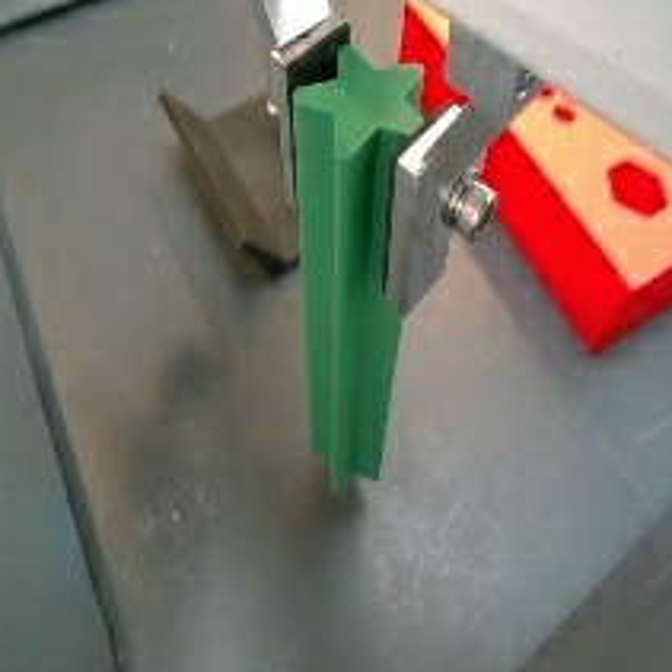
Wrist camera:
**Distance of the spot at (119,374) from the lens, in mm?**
283 mm

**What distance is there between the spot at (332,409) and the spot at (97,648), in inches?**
5.2 in

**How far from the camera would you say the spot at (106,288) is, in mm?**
308 mm

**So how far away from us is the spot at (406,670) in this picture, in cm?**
22.5 cm

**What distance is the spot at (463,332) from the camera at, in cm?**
30.0 cm

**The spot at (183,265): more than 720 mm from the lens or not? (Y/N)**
N

